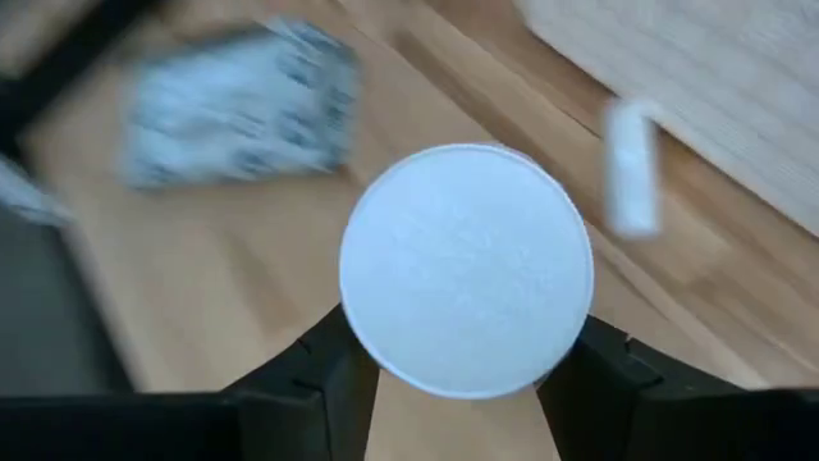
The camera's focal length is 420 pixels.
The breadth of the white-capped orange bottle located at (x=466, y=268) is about 0.046 m.
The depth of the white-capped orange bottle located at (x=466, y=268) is 0.074 m.
